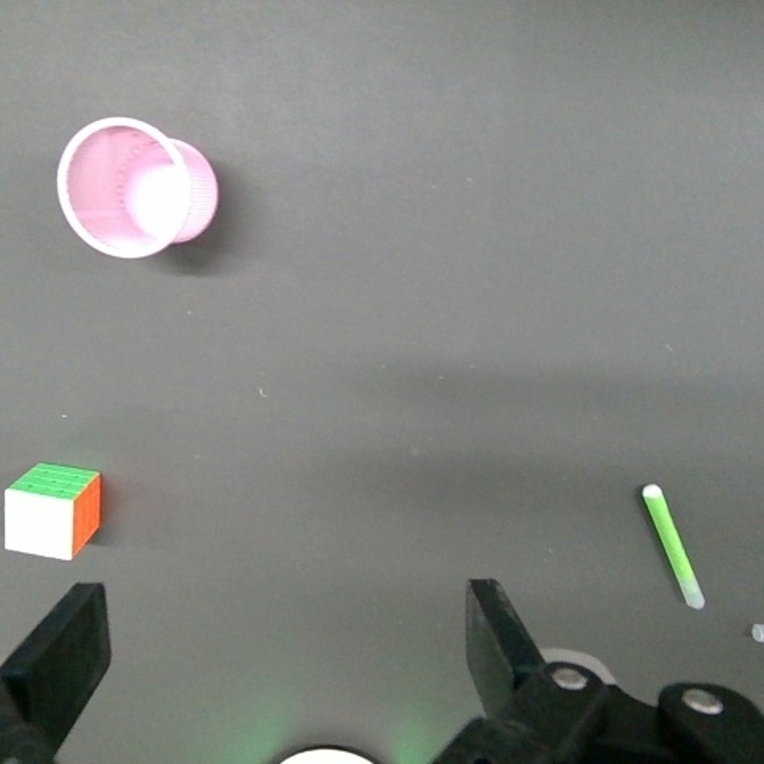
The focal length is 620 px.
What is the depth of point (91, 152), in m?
0.42
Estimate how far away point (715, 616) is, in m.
0.58
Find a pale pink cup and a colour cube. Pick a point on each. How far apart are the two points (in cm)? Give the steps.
Pale pink cup: pixel (139, 185), depth ≈ 48.8 cm
Colour cube: pixel (53, 510), depth ≈ 53.0 cm
Gap across the image ≈ 28.0 cm
Depth gap = 53.0 − 48.8 = 4.2 cm
Total distance = √(gap across the image² + depth gap²) = √(28.0² + 4.2²) = 28.3 cm
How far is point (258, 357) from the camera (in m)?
0.54
